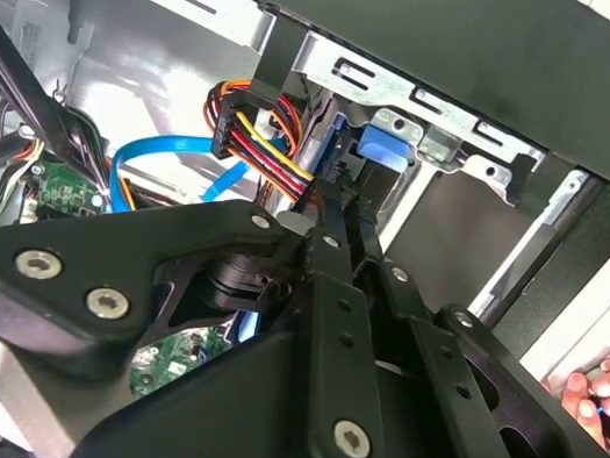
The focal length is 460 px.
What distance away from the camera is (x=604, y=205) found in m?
0.14

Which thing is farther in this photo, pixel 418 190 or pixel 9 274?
pixel 418 190

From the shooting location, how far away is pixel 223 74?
29.8cm

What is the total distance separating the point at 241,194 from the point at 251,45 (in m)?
0.21

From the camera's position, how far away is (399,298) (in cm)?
11.5

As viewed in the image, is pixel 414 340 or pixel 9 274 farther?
pixel 414 340

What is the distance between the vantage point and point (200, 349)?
36.7 centimetres

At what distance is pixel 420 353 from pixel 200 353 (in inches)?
11.85

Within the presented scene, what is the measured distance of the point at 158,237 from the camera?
90 mm

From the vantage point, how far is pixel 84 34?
9.17 inches

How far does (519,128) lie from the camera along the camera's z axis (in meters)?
0.14

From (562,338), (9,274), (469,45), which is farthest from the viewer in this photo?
(562,338)

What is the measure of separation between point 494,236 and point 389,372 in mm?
112

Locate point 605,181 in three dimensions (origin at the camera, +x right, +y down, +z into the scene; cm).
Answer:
(9.4, -1.5, 14.3)

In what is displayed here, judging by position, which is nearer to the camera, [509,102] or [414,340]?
[414,340]

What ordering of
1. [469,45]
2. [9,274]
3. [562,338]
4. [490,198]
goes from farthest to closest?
[562,338] → [490,198] → [469,45] → [9,274]

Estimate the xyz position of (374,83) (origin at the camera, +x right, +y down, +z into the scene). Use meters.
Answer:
(0.020, -0.042, 0.135)

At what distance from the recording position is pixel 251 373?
0.08m

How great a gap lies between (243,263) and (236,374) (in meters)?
0.04

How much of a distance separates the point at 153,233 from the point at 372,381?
0.164 feet

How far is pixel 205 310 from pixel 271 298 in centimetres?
1.7

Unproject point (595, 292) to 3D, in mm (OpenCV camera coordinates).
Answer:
(235, 51, 368)

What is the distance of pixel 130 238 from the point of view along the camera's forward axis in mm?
86
